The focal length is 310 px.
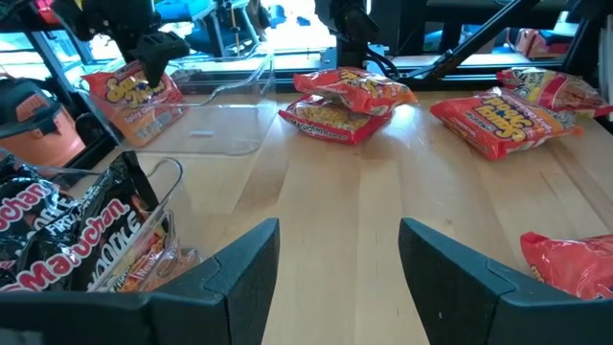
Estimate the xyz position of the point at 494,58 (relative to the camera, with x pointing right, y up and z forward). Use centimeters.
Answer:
(35.2, 22.1, 58.2)

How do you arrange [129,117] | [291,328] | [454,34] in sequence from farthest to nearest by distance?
[454,34]
[129,117]
[291,328]

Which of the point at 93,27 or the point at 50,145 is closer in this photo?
the point at 93,27

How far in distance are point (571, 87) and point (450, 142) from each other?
177 millimetres

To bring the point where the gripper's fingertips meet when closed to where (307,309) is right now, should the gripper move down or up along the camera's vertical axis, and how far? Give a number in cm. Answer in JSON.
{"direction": "down", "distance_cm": 9.2}

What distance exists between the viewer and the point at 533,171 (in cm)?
36.2

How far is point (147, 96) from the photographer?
0.462 m

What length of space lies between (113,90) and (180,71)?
0.766 ft

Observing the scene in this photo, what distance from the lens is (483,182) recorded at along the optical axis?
354 millimetres

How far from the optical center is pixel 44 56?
2.177 m

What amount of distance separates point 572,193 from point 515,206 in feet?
0.225

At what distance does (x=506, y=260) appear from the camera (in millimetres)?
275

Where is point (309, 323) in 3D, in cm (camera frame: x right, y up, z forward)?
(0.1, -11.8, 24.7)

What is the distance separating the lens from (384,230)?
313 millimetres

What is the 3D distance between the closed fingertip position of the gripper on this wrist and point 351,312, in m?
0.171

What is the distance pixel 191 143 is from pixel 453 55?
1.441 feet

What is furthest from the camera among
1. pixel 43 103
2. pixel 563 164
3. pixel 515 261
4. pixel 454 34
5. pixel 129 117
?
pixel 43 103

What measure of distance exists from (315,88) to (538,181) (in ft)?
0.963

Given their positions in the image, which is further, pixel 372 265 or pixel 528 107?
pixel 528 107

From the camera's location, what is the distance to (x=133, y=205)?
24.2 cm

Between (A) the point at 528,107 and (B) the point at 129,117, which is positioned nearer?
(A) the point at 528,107

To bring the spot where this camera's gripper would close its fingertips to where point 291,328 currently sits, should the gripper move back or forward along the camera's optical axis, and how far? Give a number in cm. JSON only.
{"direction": "forward", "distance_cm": 13.5}

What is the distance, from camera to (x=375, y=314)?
0.812ft

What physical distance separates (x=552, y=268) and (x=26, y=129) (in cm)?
206.0

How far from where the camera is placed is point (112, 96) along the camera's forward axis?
42.6cm

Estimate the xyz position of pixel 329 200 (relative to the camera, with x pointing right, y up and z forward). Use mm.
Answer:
(24, -29, 353)

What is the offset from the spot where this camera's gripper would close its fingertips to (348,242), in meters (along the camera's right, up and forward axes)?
(0.028, -0.047, 0.195)
